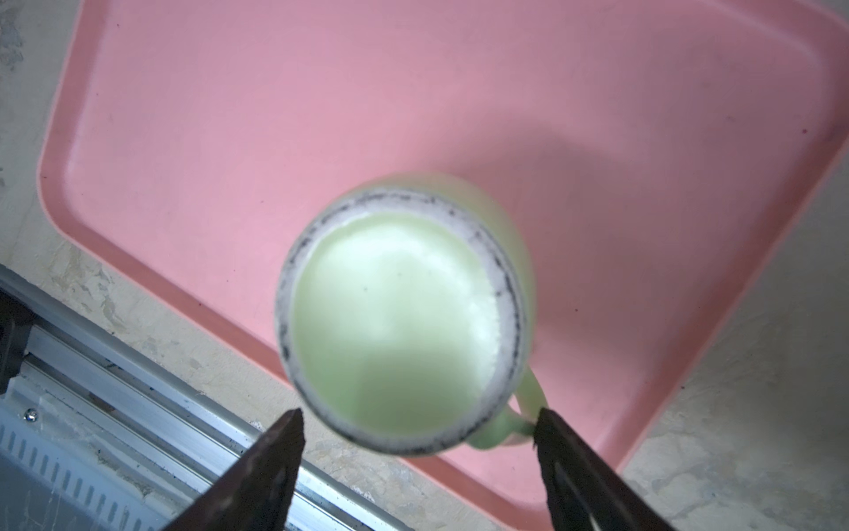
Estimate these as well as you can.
1. Suppose a robot drags the pink tray located at 650,126 a little to the left. Relative to the image, is that away from the centre or toward the centre? Return JSON.
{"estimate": "toward the centre"}
2. To drag the pink tray located at 650,126 toward the middle of the image, which side of it do you hold, left or right? Return JSON.
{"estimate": "left"}
